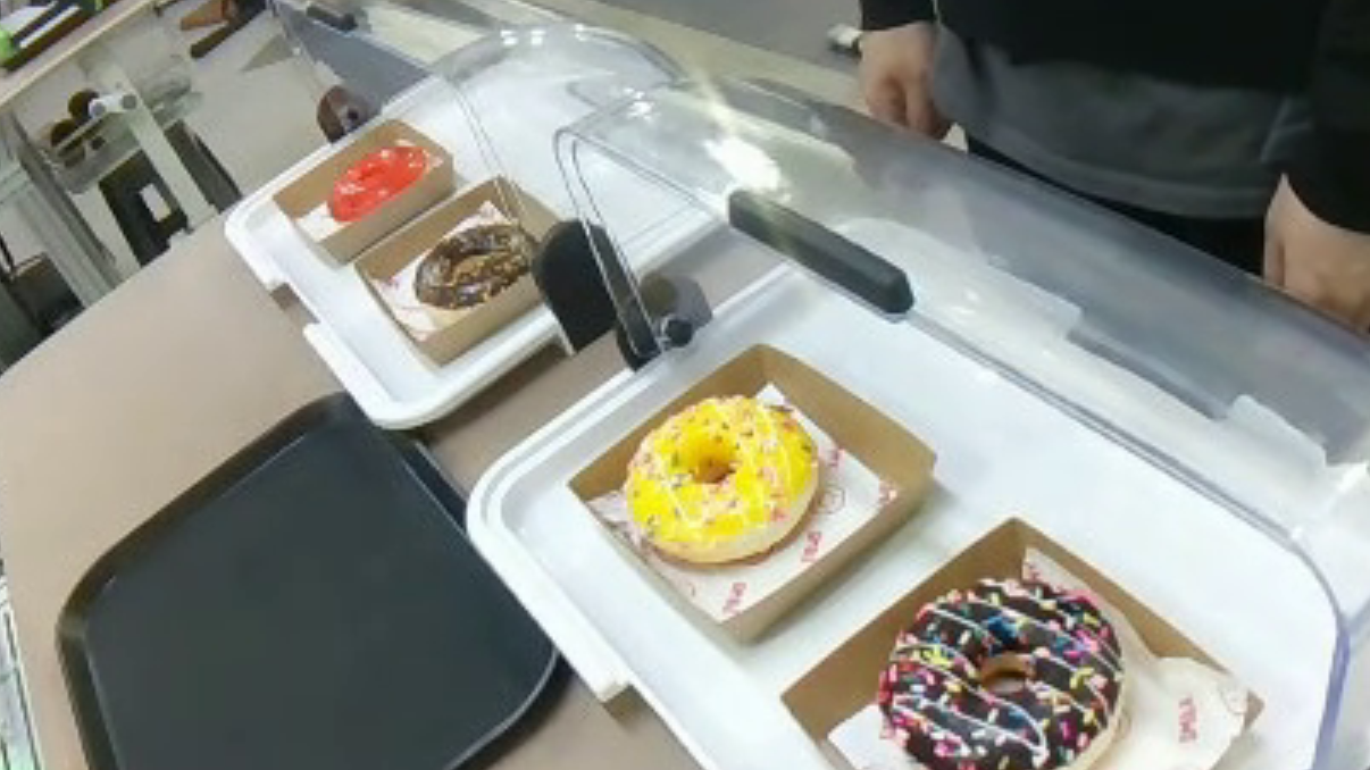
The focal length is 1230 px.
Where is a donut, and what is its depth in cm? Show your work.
Position in the image: (1007, 669)
Edges: (880, 689), (1122, 689)
Span in the image = 1122 - 880 = 242 px
Actual span: about 9.2 cm
Distance from the camera = focal length * actual span / span in the image = 1230 * 9.2 / 242 = 46.8 cm
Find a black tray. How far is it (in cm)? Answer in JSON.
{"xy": [301, 652], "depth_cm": 65.2}
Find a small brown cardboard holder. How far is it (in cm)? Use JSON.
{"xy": [891, 465], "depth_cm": 56.7}
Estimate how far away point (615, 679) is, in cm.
52.9
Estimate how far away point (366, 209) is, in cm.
92.9
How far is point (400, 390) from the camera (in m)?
0.776
